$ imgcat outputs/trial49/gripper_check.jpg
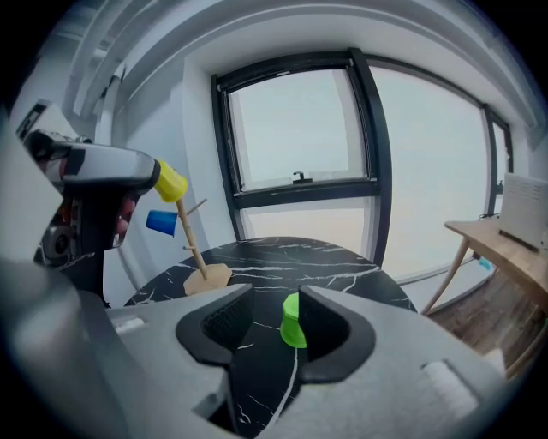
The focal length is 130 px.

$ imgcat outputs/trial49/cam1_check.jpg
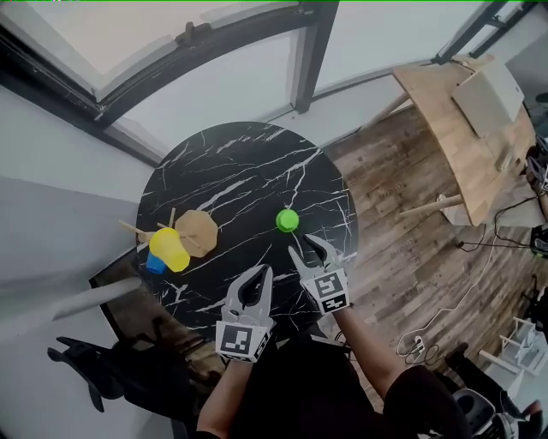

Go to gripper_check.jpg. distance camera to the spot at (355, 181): 64.4 centimetres.
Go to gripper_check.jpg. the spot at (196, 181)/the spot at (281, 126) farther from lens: The spot at (281, 126).
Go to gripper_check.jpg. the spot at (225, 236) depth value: 73.4 centimetres.
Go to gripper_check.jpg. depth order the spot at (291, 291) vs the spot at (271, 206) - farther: The spot at (271, 206).
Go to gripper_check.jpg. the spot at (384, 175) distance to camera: 55.4 centimetres.
